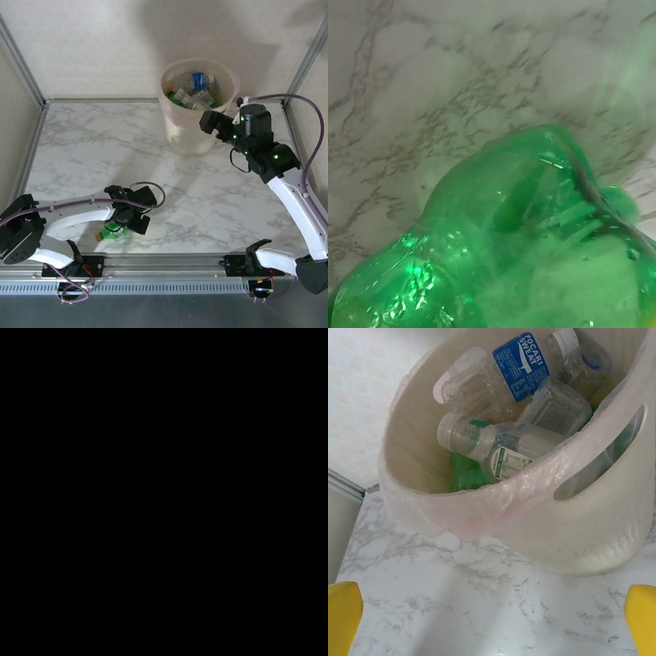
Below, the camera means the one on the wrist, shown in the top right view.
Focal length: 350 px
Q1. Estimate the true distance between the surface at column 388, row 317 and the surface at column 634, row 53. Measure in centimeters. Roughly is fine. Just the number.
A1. 9

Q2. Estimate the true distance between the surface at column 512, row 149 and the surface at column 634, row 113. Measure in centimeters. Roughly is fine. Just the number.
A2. 4

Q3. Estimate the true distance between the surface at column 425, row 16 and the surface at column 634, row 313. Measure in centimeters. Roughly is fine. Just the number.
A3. 9

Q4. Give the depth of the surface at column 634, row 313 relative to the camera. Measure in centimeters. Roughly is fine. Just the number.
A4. 7

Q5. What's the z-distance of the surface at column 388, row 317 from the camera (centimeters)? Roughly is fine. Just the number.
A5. 8

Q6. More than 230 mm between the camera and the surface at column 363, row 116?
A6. Nope.

